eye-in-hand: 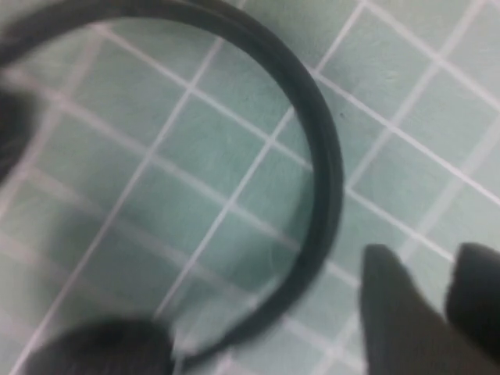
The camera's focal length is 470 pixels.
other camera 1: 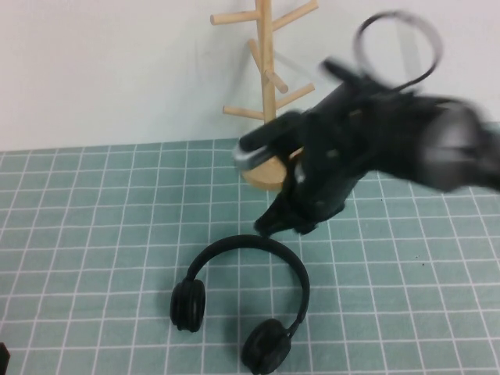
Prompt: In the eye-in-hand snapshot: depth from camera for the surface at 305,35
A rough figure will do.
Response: 0.28 meters

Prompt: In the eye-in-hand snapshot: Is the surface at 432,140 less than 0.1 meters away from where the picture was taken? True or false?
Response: false

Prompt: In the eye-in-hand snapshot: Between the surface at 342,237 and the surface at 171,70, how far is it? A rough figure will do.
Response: 0.14 meters

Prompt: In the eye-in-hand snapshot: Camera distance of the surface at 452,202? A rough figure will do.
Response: 0.30 meters

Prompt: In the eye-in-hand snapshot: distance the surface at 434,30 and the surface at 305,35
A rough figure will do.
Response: 0.08 meters

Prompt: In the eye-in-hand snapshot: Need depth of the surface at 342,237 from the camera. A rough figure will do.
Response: 0.29 meters

